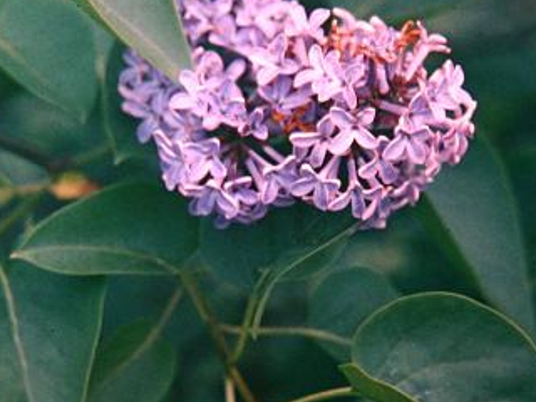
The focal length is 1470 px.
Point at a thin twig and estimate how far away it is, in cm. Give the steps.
Position in the image: (292, 334)
Opposite edges: (220, 327), (350, 339)
Size in pixels = sqrt((350 - 220)**2 + (339 - 327)**2) = 131 px
Physical size ~ 3.4 cm
Distance = focal length * physical size / size in pixels = 1470 * 3.4 / 131 = 38.2 cm
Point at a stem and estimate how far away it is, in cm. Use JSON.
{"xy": [216, 337], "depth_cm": 37.4}
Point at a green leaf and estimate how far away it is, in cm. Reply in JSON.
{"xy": [22, 342], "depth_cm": 34.5}
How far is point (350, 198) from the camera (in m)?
0.35
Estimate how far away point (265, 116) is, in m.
0.36
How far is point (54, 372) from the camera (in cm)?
34.2
